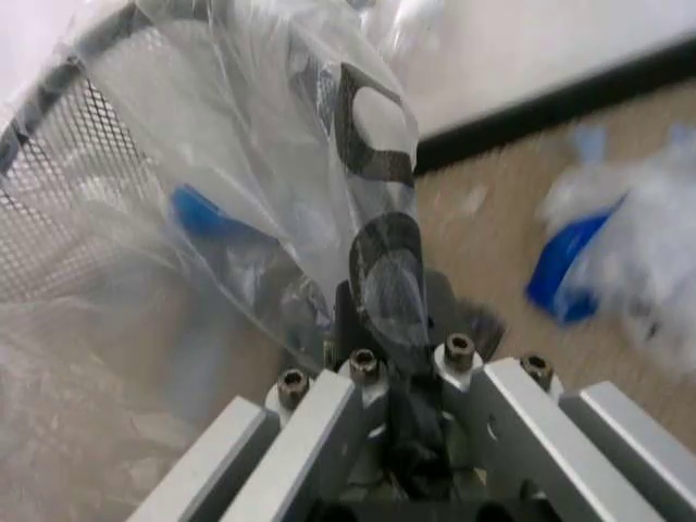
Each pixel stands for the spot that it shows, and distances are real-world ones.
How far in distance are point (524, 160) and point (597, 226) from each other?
17.0 centimetres

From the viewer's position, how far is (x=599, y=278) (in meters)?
0.321

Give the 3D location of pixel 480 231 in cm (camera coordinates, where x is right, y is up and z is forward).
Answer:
(17.1, 3.2, 45.9)

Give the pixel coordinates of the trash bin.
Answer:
[65, 208]

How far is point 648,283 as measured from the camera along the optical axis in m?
0.289

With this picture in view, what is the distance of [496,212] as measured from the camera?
18.19 inches

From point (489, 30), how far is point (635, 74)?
0.203 m

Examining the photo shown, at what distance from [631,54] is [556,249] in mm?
233

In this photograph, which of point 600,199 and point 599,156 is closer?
point 600,199

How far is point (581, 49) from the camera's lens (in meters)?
0.424

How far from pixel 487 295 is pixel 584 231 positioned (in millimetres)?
114

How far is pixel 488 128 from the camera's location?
48.2 cm

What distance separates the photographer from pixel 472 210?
47.5 centimetres

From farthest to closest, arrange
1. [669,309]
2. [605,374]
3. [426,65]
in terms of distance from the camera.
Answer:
[426,65] → [605,374] → [669,309]

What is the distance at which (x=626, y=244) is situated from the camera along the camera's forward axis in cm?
30.2

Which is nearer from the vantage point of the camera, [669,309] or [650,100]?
[669,309]

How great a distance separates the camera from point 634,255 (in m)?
0.296

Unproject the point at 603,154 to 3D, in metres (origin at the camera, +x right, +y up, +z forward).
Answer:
(0.323, 0.104, 0.446)
